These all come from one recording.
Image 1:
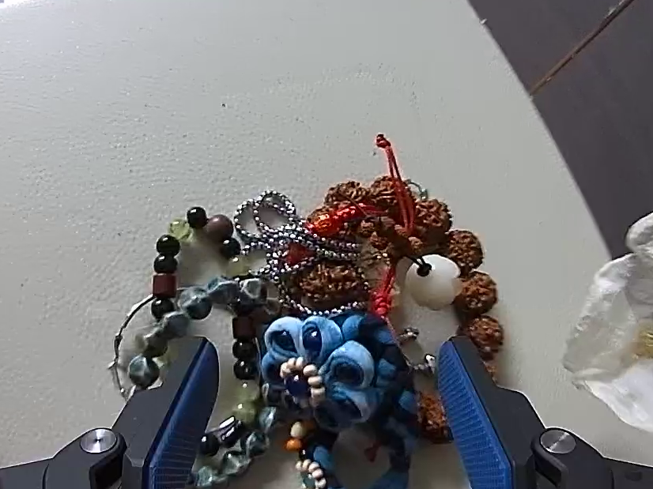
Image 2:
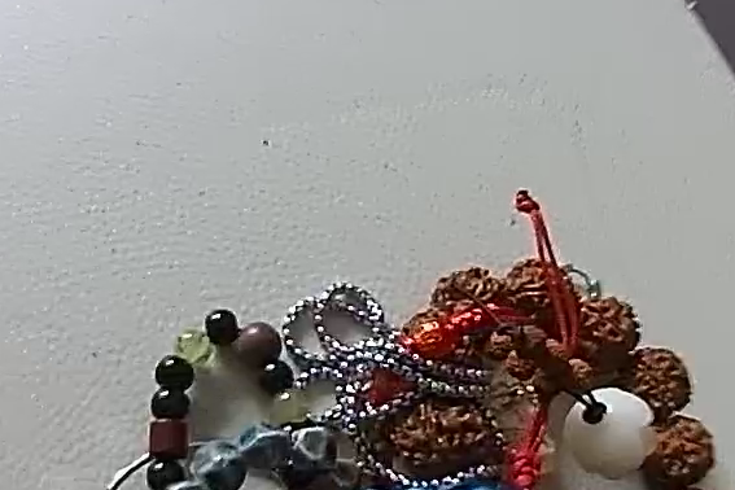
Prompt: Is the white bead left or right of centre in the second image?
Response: Right.

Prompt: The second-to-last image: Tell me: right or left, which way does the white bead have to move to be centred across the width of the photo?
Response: Left.

